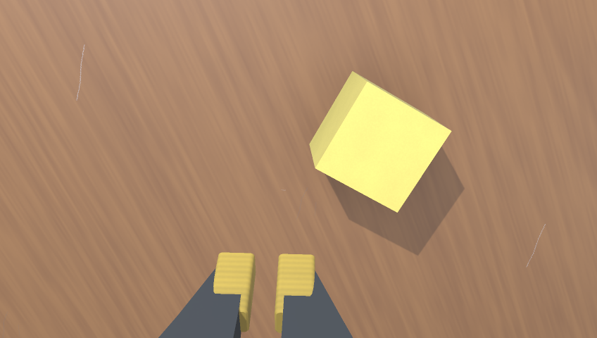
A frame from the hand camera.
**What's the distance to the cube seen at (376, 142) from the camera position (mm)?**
241 millimetres.

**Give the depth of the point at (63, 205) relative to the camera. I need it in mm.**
296 millimetres.

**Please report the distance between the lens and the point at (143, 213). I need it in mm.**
300 millimetres.

